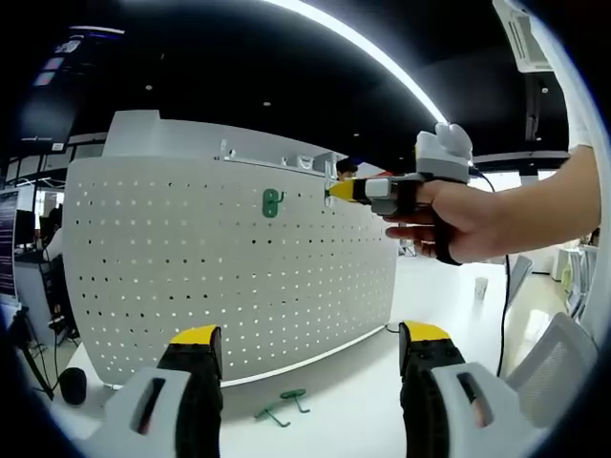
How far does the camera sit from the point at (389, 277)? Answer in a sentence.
Looking through the camera, the point at (389, 277) is about 50.2 cm away.
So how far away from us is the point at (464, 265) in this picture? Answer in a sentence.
In this image, the depth of the point at (464, 265) is roughly 131.4 cm.
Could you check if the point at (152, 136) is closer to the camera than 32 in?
Nope.
